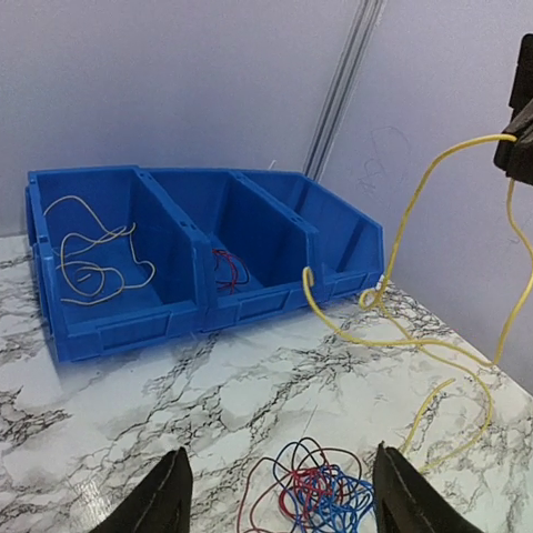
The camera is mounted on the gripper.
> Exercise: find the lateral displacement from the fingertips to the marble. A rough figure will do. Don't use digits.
Twenty centimetres left.
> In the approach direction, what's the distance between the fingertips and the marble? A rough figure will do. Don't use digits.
Ten centimetres.
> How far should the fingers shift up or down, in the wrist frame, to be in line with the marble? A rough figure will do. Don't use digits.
Fourteen centimetres down.
